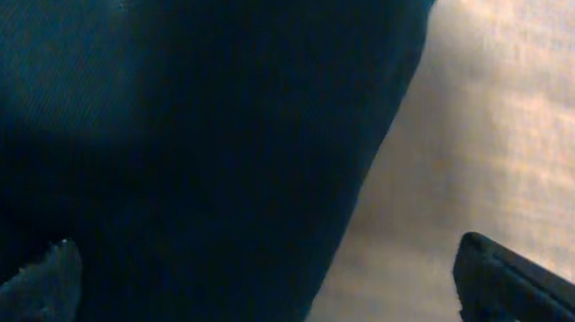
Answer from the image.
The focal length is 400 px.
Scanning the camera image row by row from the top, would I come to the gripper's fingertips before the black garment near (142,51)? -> No.
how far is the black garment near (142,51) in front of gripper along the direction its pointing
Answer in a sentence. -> Ignoring sideways offset, the black garment near (142,51) is ahead of the fingertips along the approach axis by 3.4 centimeters.
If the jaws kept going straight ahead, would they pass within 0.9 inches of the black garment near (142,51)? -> no
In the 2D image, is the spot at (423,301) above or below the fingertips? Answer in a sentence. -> In the 2D image, the spot at (423,301) is below the fingertips.
